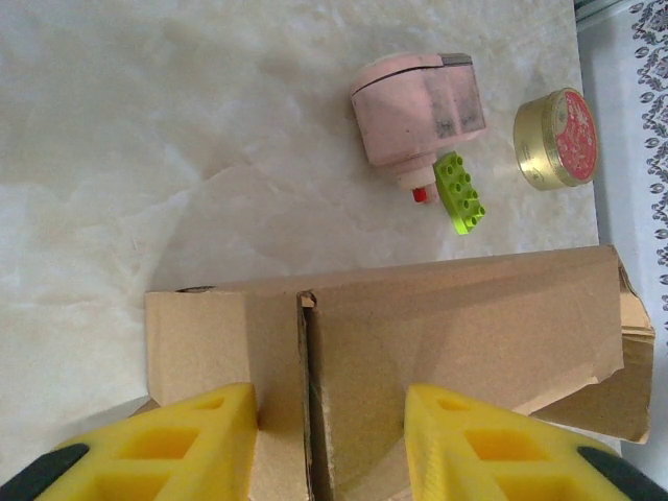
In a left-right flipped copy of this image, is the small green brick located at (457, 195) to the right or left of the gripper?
left
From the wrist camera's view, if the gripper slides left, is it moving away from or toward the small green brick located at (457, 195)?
away from
